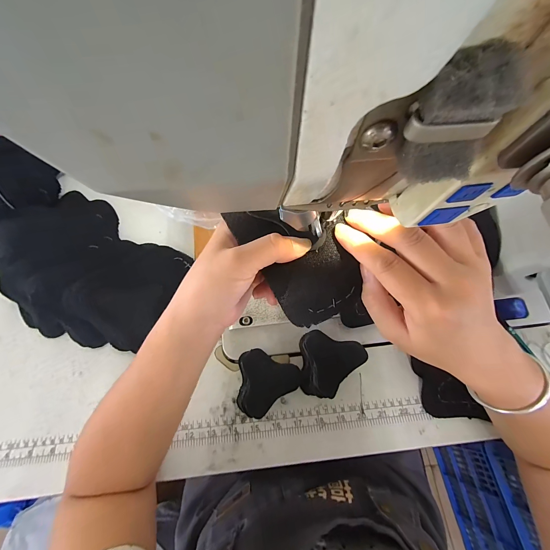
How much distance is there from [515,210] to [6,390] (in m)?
0.655

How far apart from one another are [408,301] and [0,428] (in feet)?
1.531

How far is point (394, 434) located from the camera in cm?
31.2

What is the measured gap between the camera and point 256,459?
301 millimetres

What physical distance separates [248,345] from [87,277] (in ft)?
0.723

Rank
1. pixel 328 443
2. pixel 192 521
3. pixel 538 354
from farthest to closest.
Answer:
pixel 192 521
pixel 538 354
pixel 328 443

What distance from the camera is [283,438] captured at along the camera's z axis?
1.021 feet

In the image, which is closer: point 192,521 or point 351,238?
point 351,238

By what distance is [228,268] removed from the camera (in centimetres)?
17.3

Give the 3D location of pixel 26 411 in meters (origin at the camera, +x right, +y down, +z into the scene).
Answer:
(-0.302, 0.166, 0.326)

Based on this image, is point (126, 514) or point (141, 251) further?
point (141, 251)

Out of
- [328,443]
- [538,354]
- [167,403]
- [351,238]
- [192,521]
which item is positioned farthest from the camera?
[192,521]

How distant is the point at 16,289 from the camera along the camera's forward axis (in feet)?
1.171

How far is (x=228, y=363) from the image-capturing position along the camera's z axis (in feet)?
1.146

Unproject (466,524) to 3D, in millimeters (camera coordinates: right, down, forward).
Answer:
(615, 800, 861)

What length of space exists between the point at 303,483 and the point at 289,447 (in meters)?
0.102

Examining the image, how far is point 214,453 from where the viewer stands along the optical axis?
30.7cm

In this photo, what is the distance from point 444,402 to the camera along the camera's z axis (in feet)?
1.045

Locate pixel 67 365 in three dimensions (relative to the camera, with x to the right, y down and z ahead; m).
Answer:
(-0.271, 0.119, 0.351)

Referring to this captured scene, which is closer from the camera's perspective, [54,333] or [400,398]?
[400,398]

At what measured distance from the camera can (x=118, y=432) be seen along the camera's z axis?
21.9 centimetres

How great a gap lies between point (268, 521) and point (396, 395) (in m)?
0.196

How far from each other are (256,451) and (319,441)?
73 millimetres
